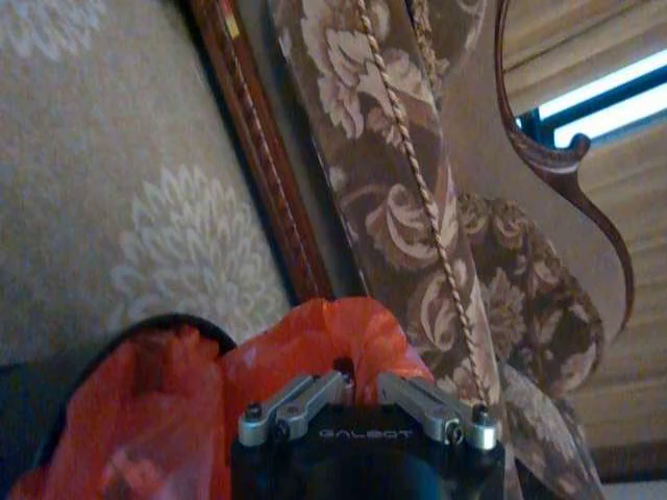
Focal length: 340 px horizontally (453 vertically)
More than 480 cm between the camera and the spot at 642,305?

no

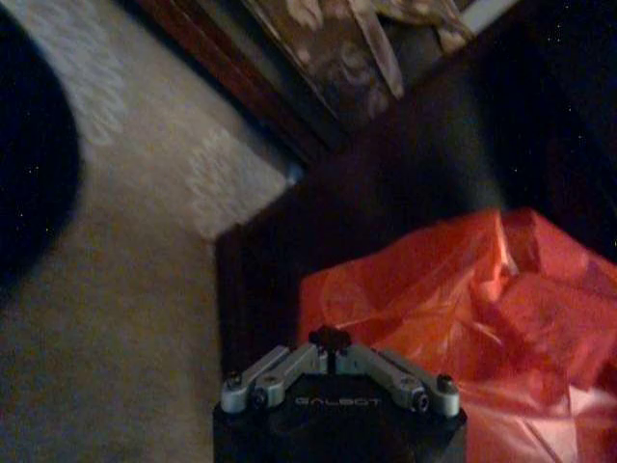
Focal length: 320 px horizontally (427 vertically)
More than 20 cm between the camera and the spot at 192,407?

yes

